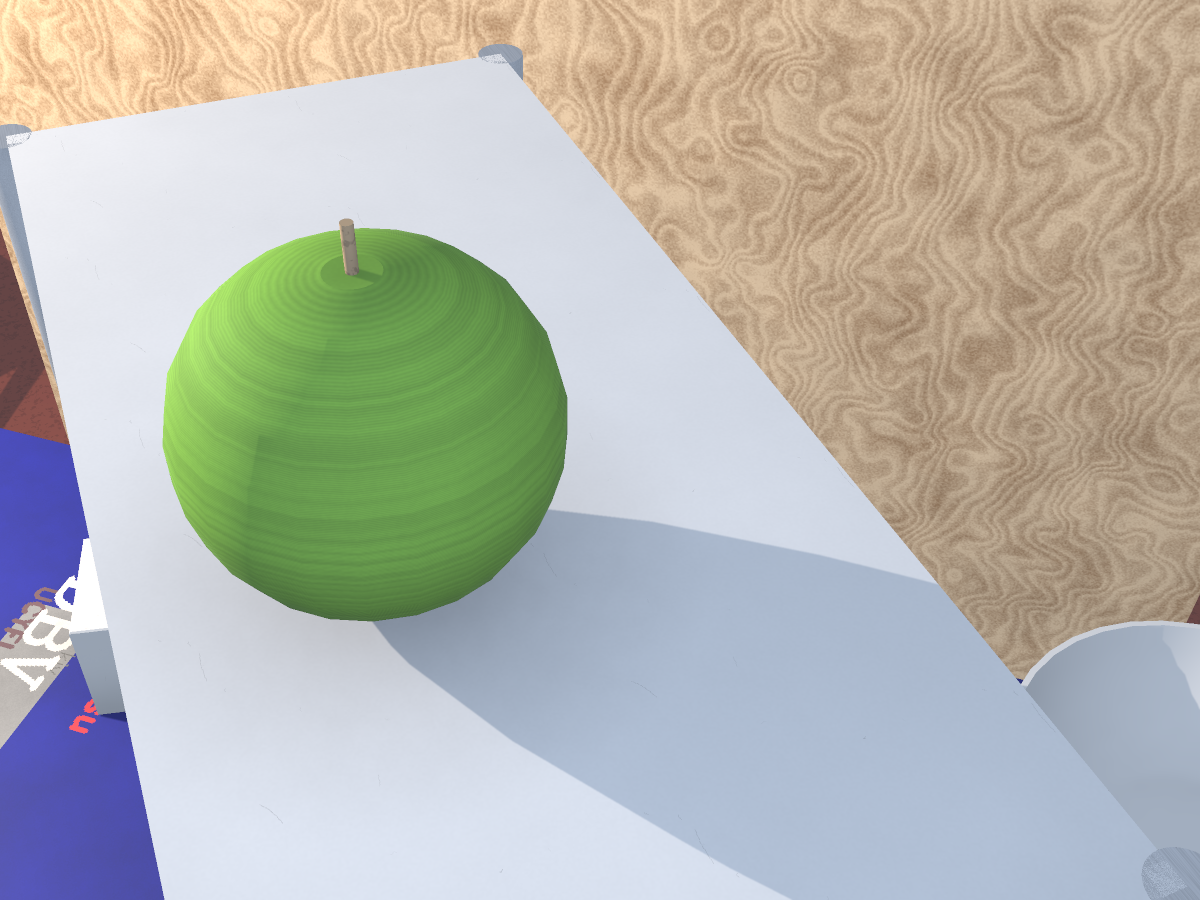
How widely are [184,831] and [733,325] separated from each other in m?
0.836

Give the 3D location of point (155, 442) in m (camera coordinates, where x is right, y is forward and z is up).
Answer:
(-0.103, 0.310, 0.002)

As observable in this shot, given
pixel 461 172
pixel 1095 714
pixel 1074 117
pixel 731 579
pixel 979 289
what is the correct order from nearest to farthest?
pixel 731 579 < pixel 461 172 < pixel 1095 714 < pixel 1074 117 < pixel 979 289

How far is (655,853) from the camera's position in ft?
0.765

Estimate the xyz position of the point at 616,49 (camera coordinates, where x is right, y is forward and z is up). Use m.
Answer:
(0.011, 0.917, 0.274)

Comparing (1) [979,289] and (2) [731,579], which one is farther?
(1) [979,289]

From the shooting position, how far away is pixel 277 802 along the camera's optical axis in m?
0.239

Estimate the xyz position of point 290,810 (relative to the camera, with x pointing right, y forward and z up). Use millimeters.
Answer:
(-55, 238, -64)

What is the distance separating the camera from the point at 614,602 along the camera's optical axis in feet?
0.907

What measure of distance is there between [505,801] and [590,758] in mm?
18

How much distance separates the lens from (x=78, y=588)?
66.6 centimetres

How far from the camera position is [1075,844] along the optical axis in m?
0.237

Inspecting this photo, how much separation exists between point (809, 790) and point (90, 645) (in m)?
0.500

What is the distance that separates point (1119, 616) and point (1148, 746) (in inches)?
17.81

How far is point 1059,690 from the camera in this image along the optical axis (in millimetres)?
667

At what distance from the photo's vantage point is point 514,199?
392mm

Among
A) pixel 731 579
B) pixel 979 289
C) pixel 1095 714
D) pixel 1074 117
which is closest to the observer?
pixel 731 579

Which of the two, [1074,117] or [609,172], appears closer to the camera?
[1074,117]

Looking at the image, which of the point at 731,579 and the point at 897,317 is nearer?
the point at 731,579

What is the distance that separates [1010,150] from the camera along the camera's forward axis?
0.878 metres

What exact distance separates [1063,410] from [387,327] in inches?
33.60

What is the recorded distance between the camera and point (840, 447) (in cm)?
108.1

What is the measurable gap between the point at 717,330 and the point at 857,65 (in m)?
0.586
